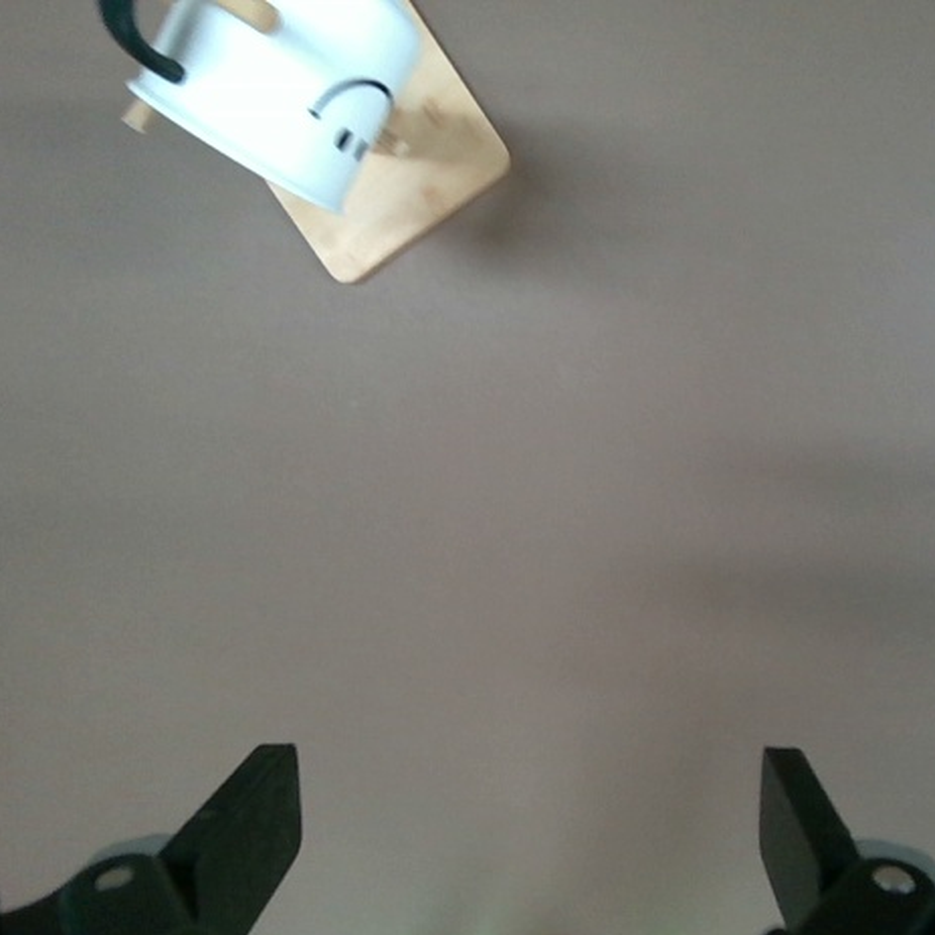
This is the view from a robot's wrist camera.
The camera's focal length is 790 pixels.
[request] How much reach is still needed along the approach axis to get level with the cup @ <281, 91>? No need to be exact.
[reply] 16 centimetres
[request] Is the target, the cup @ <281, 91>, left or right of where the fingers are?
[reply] left
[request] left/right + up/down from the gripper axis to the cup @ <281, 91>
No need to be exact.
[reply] left by 11 centimetres / up by 21 centimetres
